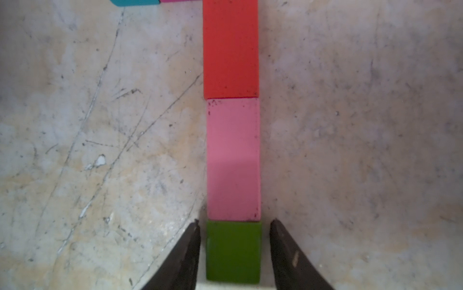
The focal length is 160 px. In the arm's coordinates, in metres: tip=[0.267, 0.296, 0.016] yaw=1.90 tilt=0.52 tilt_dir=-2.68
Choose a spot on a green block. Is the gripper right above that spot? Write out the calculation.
Green block: pixel (234, 239)
Spot straight below the gripper: (233, 236)
Gap right in the image ≈ 0.001 m
Gap up in the image ≈ 0.003 m
Image right, in the arm's axes = (cos(yaw), sin(yaw)) = (cos(1.90), sin(1.90)) = (-0.323, 0.946)
Image up, in the arm's axes = (-sin(yaw), cos(yaw)) = (-0.946, -0.323)
Move = gap right × image right + gap up × image up = 0.001 × (-0.323, 0.946) + 0.003 × (-0.946, -0.323) = (-0.003, 0.000) m
Goal = tip + move = (0.267, 0.296) + (-0.003, 0.000) = (0.264, 0.296) m
Length of the move = √((-0.003)² + 0.000²) = 0.003 m
Lined up (within 0.02 m)? 0.003 < 0.02, so yes
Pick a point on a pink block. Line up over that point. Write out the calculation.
Pink block: pixel (234, 115)
Spot straight below the gripper: (233, 236)
Gap right in the image ≈ 0.001 m
Gap up in the image ≈ 0.064 m
Image right, in the arm's axes = (cos(yaw), sin(yaw)) = (cos(1.90), sin(1.90)) = (-0.323, 0.946)
Image up, in the arm's axes = (-sin(yaw), cos(yaw)) = (-0.946, -0.323)
Move = gap right × image right + gap up × image up = 0.001 × (-0.323, 0.946) + 0.064 × (-0.946, -0.323) = (-0.061, -0.020) m
Goal = tip + move = (0.267, 0.296) + (-0.061, -0.020) = (0.206, 0.276) m
Length of the move = √((-0.061)² + (-0.020)²) = 0.064 m
Lined up to begin with (within 0.02 m)? 0.064 ≥ 0.02, so no
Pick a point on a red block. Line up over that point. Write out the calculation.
Red block: pixel (230, 23)
Spot straight below the gripper: (233, 236)
Gap right in the image ≈ -0.001 m
Gap up in the image ≈ 0.109 m
Image right, in the arm's axes = (cos(yaw), sin(yaw)) = (cos(1.90), sin(1.90)) = (-0.323, 0.946)
Image up, in the arm's axes = (-sin(yaw), cos(yaw)) = (-0.946, -0.323)
Move = gap right × image right + gap up × image up = -0.001 × (-0.323, 0.946) + 0.109 × (-0.946, -0.323) = (-0.103, -0.036) m
Goal = tip + move = (0.267, 0.296) + (-0.103, -0.036) = (0.164, 0.260) m
Length of the move = √((-0.103)² + (-0.036)²) = 0.109 m
Lined up to begin with (within 0.02 m)? 0.109 ≥ 0.02, so no
